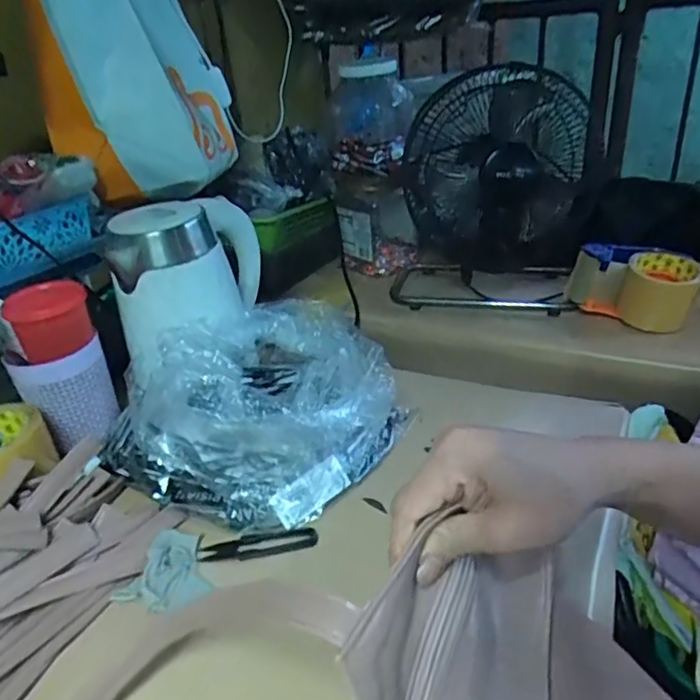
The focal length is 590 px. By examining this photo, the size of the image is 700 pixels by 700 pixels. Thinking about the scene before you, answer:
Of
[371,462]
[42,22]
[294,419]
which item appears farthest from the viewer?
[42,22]

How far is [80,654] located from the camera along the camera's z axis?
41.7 cm

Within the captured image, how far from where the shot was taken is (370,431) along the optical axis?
21.43 inches

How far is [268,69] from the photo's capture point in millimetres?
1099

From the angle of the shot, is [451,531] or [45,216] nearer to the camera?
[451,531]

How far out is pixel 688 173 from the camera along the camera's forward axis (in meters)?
2.08

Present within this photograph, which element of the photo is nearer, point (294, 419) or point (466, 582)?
point (466, 582)

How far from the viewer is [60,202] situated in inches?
25.95

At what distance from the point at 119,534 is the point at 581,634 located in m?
0.37

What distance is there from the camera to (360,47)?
3.957ft

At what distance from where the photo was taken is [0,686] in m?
0.40

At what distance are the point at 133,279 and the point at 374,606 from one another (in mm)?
479

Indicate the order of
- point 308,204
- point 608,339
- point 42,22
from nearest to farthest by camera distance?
1. point 42,22
2. point 608,339
3. point 308,204

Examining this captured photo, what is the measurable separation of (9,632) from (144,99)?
576mm

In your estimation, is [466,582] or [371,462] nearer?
[466,582]

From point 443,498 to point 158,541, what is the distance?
29.8cm

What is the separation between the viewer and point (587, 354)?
78.3cm

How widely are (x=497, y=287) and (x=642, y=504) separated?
63.9 centimetres

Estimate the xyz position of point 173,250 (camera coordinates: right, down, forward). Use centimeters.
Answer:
(-19.4, -10.9, 64.4)

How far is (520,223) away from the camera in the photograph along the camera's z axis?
2.874 ft

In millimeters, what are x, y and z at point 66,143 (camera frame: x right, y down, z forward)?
(-352, -257, 730)

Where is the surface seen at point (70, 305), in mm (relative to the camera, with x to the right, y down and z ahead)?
(-281, -44, 590)
